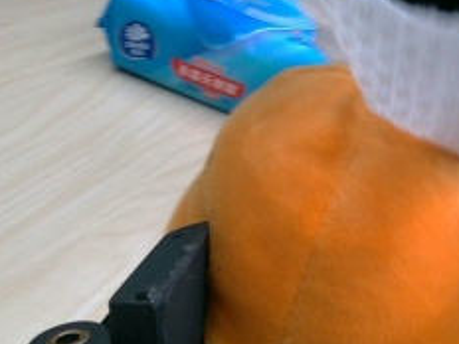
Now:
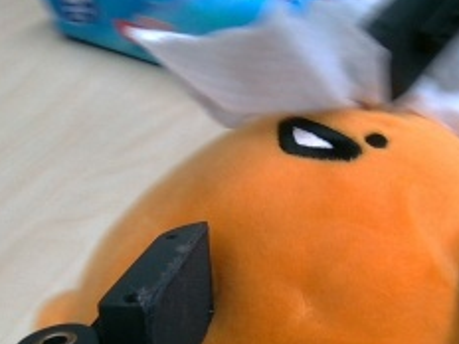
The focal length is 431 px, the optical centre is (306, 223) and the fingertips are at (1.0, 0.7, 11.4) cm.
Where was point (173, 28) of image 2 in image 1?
[226, 71]
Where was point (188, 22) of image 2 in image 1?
[241, 67]
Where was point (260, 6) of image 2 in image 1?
[311, 59]
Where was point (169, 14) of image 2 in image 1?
[223, 57]
